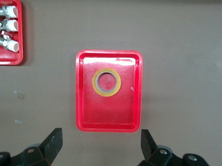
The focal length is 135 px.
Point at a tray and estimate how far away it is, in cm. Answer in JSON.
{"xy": [136, 104], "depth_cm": 55.6}
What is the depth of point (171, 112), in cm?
57.4
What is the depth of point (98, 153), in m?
0.589
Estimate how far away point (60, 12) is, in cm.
54.6
